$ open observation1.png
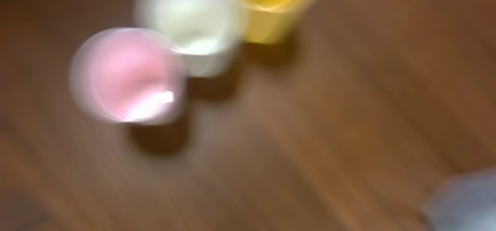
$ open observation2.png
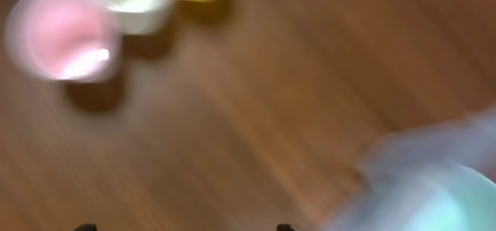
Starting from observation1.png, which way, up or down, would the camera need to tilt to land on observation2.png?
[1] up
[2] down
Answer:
2
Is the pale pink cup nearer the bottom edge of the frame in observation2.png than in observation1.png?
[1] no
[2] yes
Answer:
1
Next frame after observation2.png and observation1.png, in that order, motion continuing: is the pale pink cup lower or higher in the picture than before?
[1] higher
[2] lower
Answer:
2
